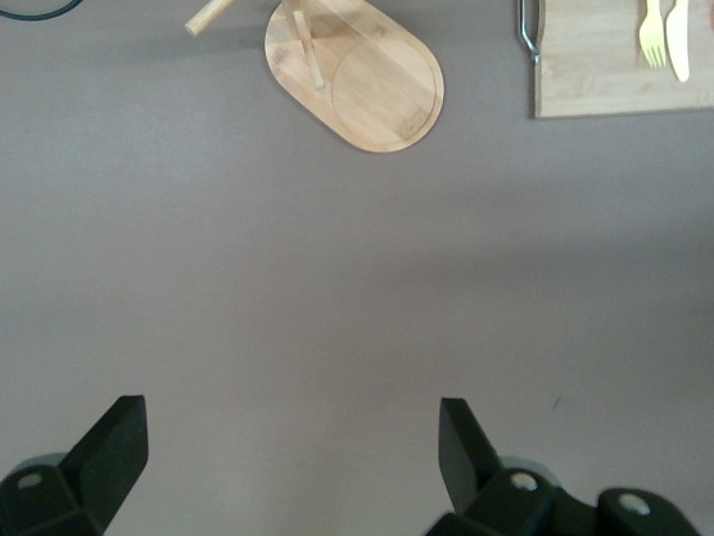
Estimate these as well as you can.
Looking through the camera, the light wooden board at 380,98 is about 22 inches away.
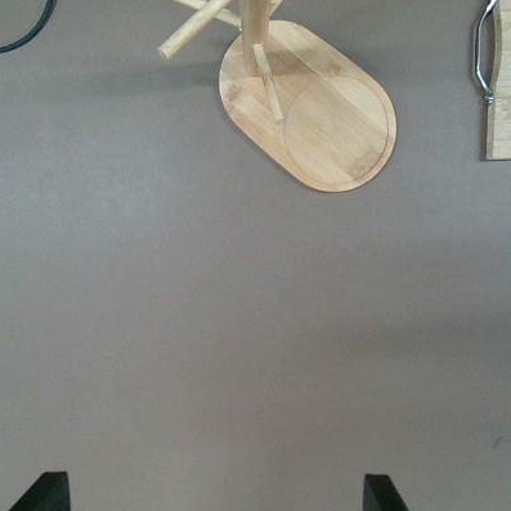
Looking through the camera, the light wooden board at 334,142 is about 23 inches away.
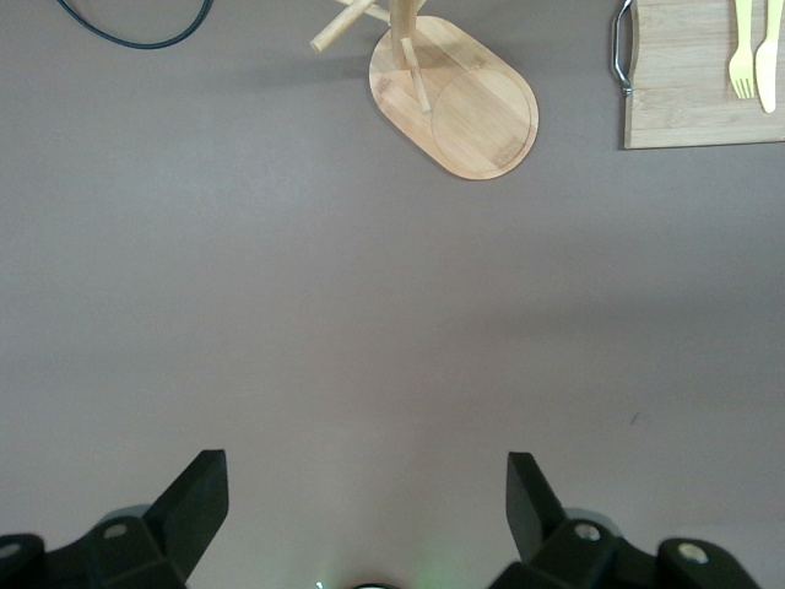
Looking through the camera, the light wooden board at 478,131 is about 23 inches away.
